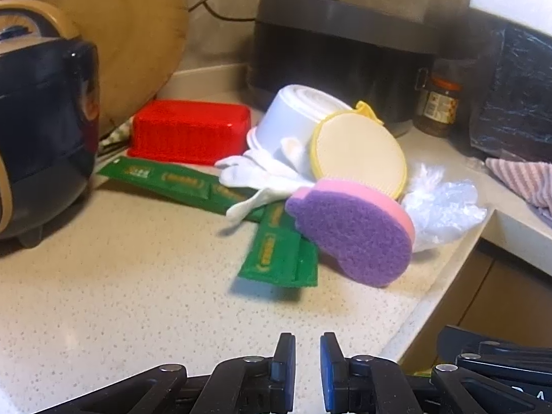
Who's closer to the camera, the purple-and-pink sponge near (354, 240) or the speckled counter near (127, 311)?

Of the purple-and-pink sponge near (354, 240) and the speckled counter near (127, 311), the shallower in depth is the speckled counter.

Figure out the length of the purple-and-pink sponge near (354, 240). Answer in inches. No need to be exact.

In the real world, the longest dimension of the purple-and-pink sponge near (354, 240) is about 4 in.

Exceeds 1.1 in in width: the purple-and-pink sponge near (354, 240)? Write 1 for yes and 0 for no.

1

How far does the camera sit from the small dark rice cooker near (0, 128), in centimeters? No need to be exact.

The distance between the lens and the small dark rice cooker near (0, 128) is 20 cm.

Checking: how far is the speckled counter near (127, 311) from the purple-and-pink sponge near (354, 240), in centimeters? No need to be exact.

The vector from the speckled counter near (127, 311) to the purple-and-pink sponge near (354, 240) has a length of 19 cm.

